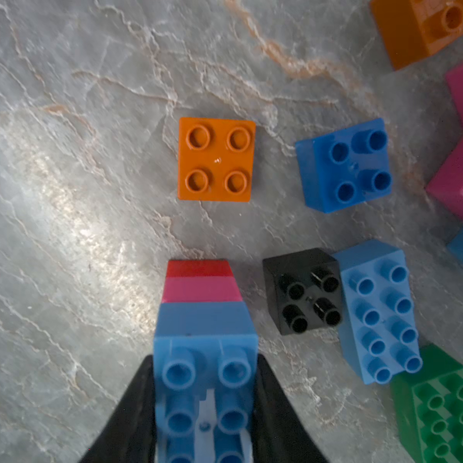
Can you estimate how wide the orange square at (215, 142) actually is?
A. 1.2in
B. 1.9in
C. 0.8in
A.
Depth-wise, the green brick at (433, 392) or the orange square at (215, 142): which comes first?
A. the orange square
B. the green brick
A.
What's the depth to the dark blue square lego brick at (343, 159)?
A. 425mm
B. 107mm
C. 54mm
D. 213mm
B.
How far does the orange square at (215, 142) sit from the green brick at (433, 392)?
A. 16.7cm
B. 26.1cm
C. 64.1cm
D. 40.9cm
A.
